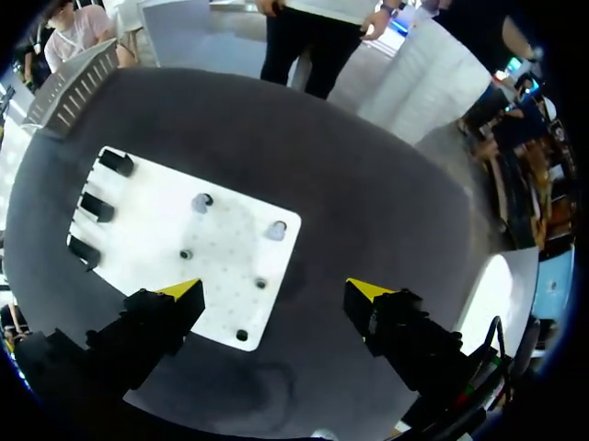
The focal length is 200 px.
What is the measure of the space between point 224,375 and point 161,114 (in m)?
0.348

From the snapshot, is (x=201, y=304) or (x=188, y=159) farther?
(x=188, y=159)

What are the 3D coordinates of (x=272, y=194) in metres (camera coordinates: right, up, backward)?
(-0.011, 0.022, -0.210)

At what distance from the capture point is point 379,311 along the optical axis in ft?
0.226

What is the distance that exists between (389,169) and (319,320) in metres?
0.217

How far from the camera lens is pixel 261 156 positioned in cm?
21.6

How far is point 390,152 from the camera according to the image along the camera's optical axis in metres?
0.247

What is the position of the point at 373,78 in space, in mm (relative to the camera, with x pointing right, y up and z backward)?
(802, 1221, -1285)

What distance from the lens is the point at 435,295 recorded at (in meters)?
0.214

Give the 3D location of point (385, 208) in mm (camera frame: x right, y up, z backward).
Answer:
(131, 9, -227)

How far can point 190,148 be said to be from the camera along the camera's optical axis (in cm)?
20.6

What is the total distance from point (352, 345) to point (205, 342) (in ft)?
0.561

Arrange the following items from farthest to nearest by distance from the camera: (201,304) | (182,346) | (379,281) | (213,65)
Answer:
(213,65) → (379,281) → (182,346) → (201,304)

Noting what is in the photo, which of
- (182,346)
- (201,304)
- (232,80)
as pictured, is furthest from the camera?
(232,80)

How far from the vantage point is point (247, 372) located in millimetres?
166

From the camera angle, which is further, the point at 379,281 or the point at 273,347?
the point at 379,281

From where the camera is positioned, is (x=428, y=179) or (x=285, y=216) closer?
(x=285, y=216)

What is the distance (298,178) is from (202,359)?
0.786ft

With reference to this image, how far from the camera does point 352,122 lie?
247 mm

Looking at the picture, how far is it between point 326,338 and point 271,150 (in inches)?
9.00

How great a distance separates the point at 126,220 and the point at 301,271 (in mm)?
209

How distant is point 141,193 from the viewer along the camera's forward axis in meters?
0.181

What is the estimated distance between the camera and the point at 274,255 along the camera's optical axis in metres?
0.191
